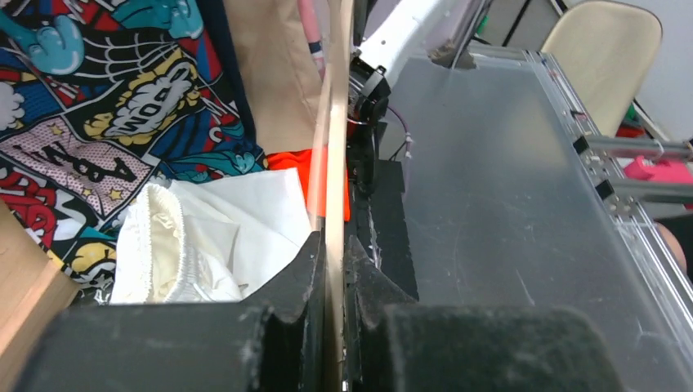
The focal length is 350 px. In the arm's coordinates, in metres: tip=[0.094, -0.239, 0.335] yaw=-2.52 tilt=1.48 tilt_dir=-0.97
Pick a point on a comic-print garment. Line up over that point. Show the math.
Comic-print garment: at (118, 113)
Spot straight below the gripper: (334, 241)
Error right in the image ~ -0.219 m
Error up in the image ~ 0.233 m
Image right, in the arm's axes = (cos(yaw), sin(yaw)) = (cos(-2.52), sin(-2.52)) = (-0.813, -0.582)
Image up, in the arm's axes = (-sin(yaw), cos(yaw)) = (0.582, -0.813)
Move = error right * image right + error up * image up = -0.219 * (-0.813, -0.582) + 0.233 * (0.582, -0.813) = (0.314, -0.062) m
New position = tip + move = (0.094, -0.239) + (0.314, -0.062) = (0.408, -0.301) m
Distance to move = sqrt(0.314**2 + (-0.062)**2) = 0.320 m
Lined up to begin with (within 0.02 m)? 0.320 >= 0.02, so no
